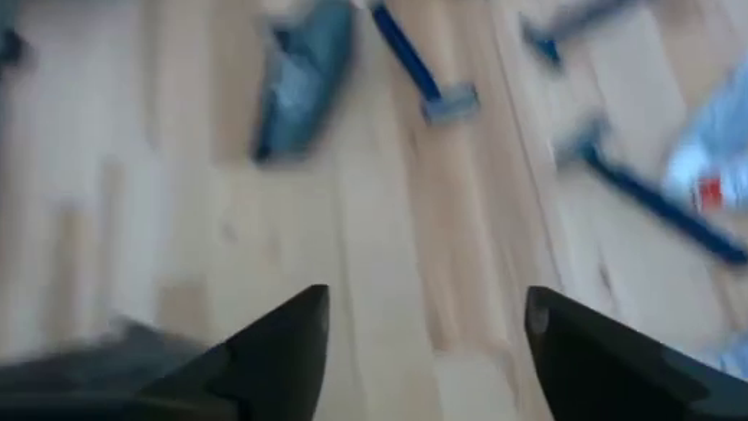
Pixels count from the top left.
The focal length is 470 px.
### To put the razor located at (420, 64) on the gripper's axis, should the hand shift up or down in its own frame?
Up

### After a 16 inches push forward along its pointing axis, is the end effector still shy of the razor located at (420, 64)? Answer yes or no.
No

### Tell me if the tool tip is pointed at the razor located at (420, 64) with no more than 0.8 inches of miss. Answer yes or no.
No

